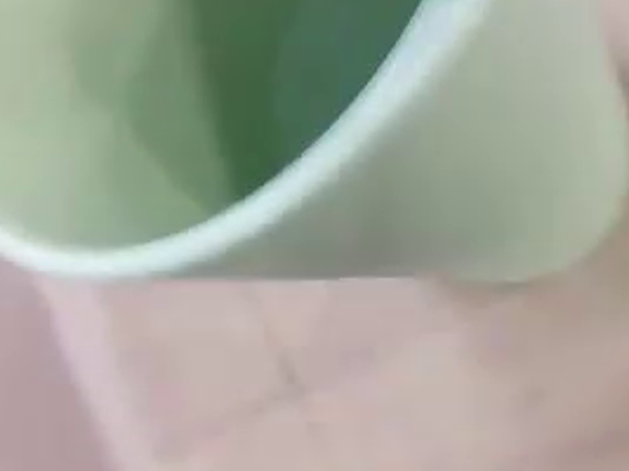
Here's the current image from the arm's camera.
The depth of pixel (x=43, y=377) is 32.4 cm.
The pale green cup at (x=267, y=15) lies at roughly 17.7 cm from the camera.
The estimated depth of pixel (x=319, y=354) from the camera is 25.2 cm.
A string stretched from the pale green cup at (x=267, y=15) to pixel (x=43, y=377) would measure 20.3 cm.
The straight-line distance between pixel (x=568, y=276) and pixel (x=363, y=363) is 6.5 cm.
